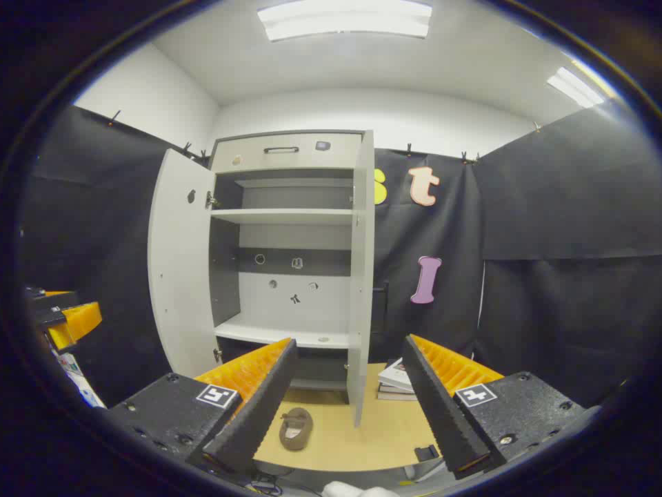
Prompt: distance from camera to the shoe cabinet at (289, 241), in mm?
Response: 929 millimeters

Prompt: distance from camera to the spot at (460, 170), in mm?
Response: 1133 millimeters

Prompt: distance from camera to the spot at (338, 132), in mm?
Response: 650 millimeters

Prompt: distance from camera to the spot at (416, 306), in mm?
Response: 1113 millimeters

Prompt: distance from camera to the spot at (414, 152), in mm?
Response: 1194 millimeters

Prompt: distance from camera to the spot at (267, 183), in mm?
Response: 852 millimeters

